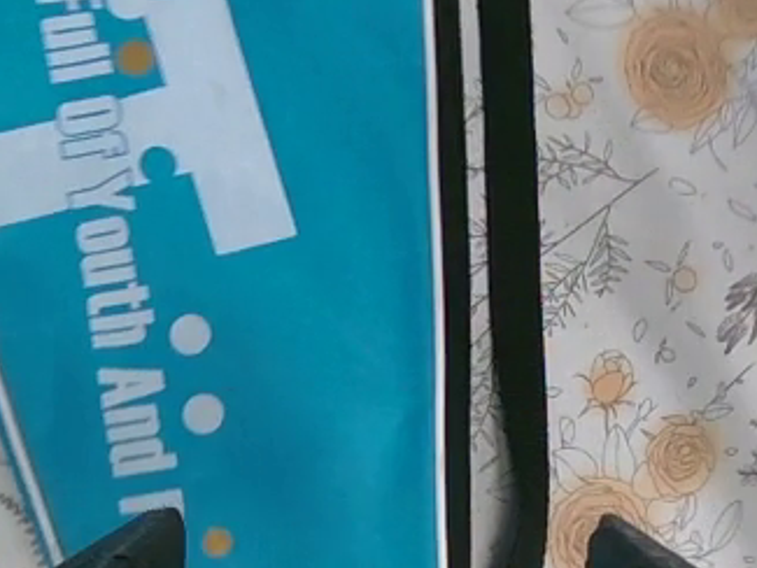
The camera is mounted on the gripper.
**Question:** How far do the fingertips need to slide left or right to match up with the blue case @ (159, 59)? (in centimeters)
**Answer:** 7.0 centimeters to the left, roughly.

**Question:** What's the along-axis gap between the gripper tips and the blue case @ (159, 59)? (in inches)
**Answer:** Approx. 7.1 inches.

